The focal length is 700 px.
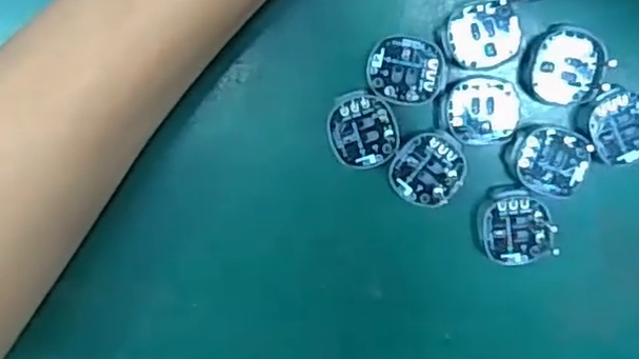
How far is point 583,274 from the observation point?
0.266 meters

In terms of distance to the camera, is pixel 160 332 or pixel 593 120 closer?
pixel 593 120

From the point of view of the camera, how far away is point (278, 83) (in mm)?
251

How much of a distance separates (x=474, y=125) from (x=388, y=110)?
0.103ft

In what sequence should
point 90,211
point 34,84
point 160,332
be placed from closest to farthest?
point 34,84 → point 90,211 → point 160,332

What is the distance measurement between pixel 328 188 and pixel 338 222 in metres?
0.014

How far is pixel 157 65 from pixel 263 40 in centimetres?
4.7

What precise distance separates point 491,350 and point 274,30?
0.148 metres

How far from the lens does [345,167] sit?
259mm

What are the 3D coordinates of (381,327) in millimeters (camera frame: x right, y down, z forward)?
(24, 57, 273)

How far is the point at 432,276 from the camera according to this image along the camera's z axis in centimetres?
27.0

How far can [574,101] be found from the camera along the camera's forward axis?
0.821ft

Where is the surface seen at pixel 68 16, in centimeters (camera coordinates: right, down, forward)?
(-7.9, -5.2, 21.7)

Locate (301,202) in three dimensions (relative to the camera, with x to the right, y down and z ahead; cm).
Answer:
(-0.7, 0.8, 26.2)

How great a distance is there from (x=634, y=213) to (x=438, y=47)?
9.5cm

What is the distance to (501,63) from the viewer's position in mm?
251

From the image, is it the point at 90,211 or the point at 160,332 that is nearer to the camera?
the point at 90,211

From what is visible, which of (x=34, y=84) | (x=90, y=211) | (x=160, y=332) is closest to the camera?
(x=34, y=84)

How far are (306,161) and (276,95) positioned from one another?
27 millimetres

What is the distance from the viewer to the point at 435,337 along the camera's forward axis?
0.274m

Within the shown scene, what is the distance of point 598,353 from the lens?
27.1cm

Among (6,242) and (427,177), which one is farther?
(427,177)

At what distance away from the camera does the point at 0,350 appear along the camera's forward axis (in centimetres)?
25.4
